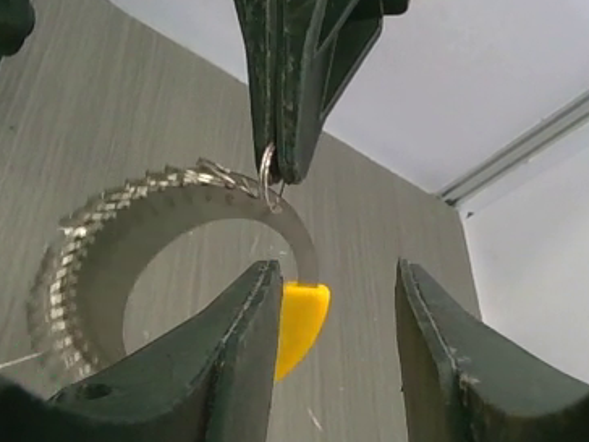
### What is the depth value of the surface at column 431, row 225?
The surface at column 431, row 225 sits about 97.0 centimetres away.

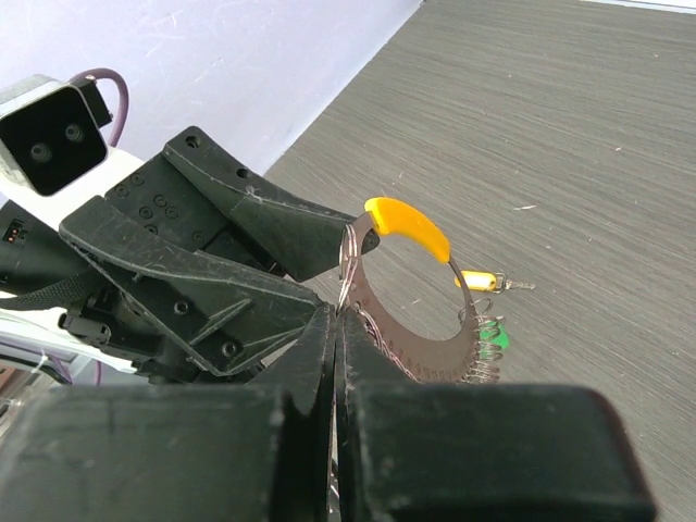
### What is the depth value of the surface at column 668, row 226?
The surface at column 668, row 226 sits about 43.4 centimetres away.

